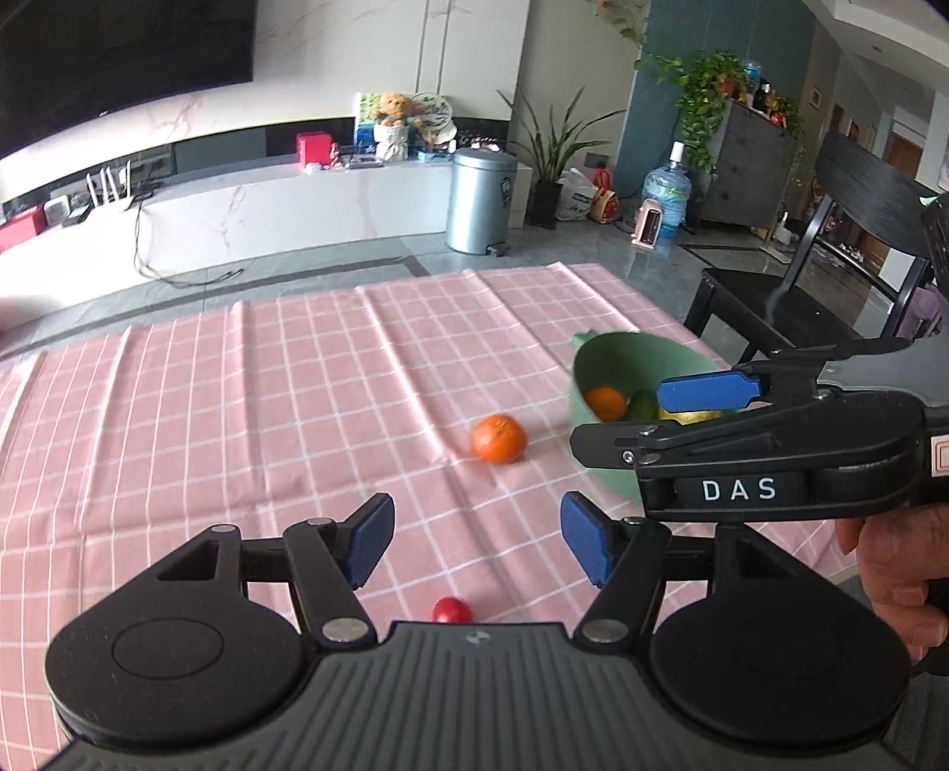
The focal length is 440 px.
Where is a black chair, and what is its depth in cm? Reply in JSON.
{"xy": [773, 305], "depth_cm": 74.7}
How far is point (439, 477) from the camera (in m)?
0.375
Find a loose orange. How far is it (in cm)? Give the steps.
Position in the image: (500, 437)
Opposite edges: (470, 439), (527, 439)
Size in the image = 527 - 470 = 57 px
Real size ≈ 5.0 cm
Depth = focal length * real size / size in the image = 440 * 5.0 / 57 = 38.6 cm
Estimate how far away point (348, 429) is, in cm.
40.5
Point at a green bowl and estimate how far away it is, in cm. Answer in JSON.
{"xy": [599, 356], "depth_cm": 44.0}
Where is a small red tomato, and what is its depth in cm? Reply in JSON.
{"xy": [452, 609], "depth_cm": 27.1}
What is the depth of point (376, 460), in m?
0.382
